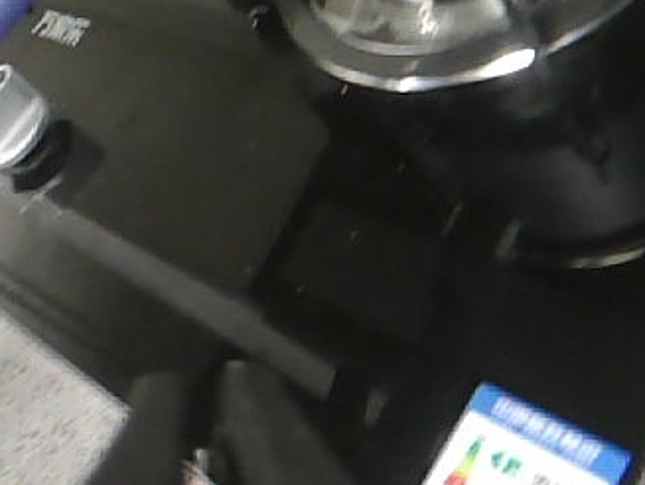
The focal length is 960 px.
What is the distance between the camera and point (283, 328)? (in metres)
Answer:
Approximately 0.340 m
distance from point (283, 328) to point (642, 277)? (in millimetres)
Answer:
Approximately 117 mm
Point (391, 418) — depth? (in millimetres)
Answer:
Approximately 303 mm
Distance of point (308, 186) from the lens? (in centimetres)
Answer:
Approximately 36.7 cm
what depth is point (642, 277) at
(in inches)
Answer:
Approximately 11.4 in
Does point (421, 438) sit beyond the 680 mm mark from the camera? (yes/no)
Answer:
No
